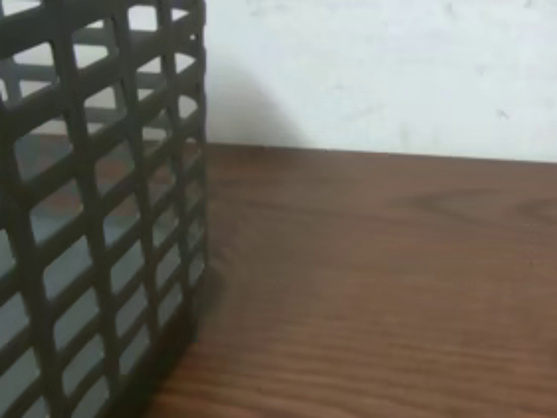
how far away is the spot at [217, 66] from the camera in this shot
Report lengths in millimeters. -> 624 millimeters from the camera.
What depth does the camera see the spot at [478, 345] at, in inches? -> Depth: 14.2 inches.
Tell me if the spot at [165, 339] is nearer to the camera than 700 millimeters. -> Yes
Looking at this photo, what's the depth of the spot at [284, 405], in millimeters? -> Somewhere near 336 millimeters.
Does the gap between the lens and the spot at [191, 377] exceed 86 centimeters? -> No
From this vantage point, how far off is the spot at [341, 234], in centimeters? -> Estimated at 48.8 centimeters.
